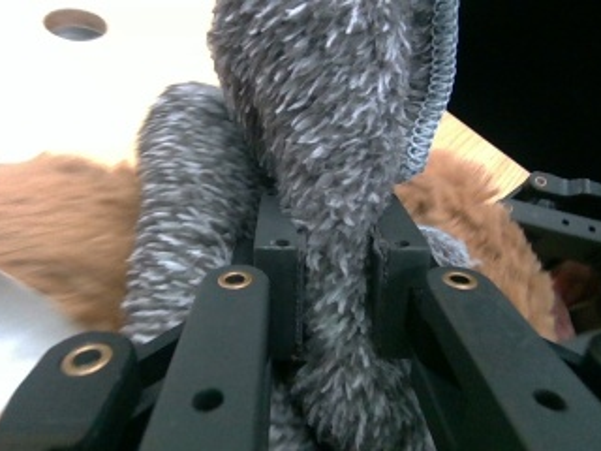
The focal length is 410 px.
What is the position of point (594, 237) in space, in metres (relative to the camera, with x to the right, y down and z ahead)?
(0.120, 0.005, 0.165)

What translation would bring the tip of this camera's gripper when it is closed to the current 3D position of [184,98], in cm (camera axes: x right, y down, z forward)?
(-3.9, -3.4, 1.6)

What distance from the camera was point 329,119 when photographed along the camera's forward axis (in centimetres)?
9.0

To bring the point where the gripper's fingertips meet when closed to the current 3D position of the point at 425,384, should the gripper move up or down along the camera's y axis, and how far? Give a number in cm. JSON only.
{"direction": "down", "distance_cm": 3.4}

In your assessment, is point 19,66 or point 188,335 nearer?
point 188,335

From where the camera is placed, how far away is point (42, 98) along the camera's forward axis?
0.928 ft

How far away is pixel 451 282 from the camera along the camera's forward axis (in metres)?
0.077

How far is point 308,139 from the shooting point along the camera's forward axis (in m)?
0.091

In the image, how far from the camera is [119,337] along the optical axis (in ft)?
0.212

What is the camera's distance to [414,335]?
83 mm

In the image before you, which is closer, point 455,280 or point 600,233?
point 455,280

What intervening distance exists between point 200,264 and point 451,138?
361 millimetres

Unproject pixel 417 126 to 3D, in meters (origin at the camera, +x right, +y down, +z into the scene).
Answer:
(0.036, -0.030, 0.126)

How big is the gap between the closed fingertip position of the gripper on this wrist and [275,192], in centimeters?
1.2

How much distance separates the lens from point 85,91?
0.981 ft

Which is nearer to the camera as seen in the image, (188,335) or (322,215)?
(188,335)

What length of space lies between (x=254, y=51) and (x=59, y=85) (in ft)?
0.888

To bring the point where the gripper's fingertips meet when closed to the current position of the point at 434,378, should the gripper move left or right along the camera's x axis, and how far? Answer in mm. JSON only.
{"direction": "right", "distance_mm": 20}

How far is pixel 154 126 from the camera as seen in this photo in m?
0.118

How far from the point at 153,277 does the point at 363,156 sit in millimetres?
56

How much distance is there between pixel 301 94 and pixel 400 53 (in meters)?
0.025

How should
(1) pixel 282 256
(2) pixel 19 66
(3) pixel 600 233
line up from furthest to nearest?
(2) pixel 19 66, (3) pixel 600 233, (1) pixel 282 256

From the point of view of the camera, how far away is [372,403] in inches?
3.37

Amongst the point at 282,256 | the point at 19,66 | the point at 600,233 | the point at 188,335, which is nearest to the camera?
the point at 188,335

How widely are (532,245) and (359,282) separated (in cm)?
12.2

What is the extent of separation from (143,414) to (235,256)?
0.143 feet

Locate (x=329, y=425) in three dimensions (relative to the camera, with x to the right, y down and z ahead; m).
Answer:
(0.006, 0.042, 0.085)
